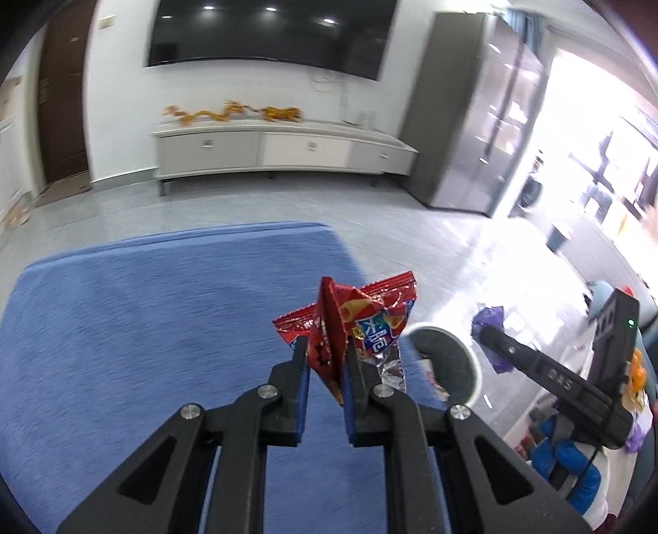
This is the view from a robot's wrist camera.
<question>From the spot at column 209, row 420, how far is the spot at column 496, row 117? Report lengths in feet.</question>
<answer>7.3 feet</answer>
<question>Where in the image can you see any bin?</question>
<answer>column 460, row 369</answer>
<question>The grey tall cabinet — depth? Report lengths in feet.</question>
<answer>4.3 feet</answer>
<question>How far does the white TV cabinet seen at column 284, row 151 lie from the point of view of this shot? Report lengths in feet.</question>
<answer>4.6 feet</answer>
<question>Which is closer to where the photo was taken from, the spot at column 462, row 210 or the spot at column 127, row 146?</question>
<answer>the spot at column 127, row 146</answer>
